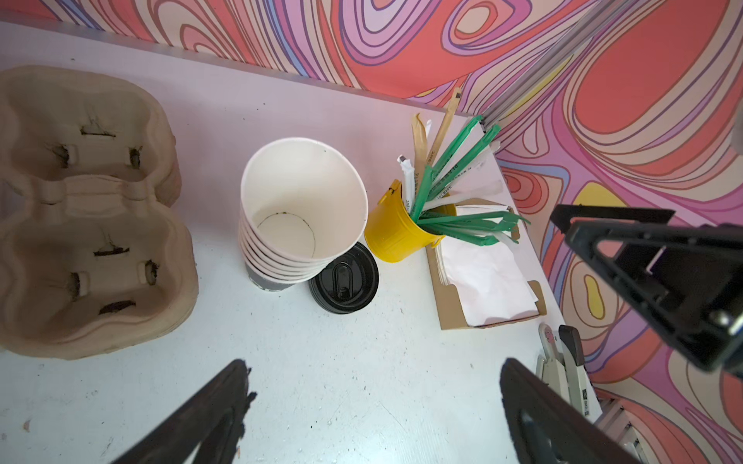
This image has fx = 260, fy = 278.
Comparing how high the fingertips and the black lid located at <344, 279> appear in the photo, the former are lower.
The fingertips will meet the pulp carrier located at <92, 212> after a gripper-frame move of 21.5 cm to the left, 0.8 cm up and 12.0 cm forward.
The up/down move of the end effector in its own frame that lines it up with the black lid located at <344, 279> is 12.4 cm down.
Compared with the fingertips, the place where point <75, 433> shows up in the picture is lower.
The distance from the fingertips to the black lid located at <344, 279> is 25.3 cm.
